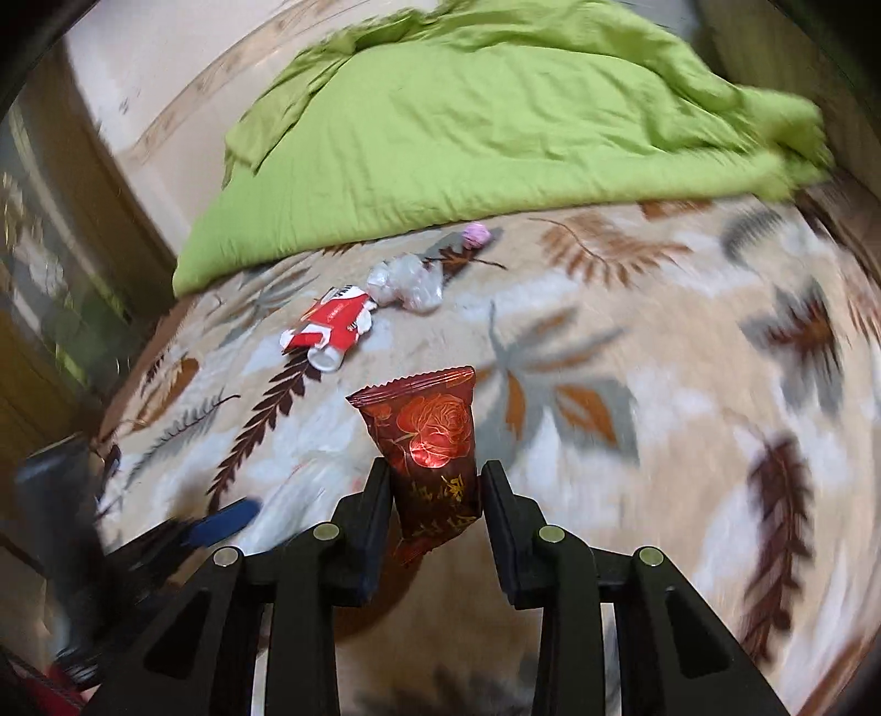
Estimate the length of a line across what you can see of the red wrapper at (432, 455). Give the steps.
Actual size ≈ 6.0 cm
Edge pixels: (408, 377), (457, 534)
Size in pixels = √((457 - 408)² + (534 - 377)²) = 164 px
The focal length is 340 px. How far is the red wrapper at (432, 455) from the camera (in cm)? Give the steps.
Depth = focal length · actual size / size in pixels = 340 · 6.0 / 164 = 12.4 cm
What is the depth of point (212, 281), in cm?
56.3
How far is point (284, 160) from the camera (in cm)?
42.6
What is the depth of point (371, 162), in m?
0.396
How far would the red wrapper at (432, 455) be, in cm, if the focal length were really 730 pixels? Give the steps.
Depth = focal length · actual size / size in pixels = 730 · 6.0 / 164 = 26.7 cm
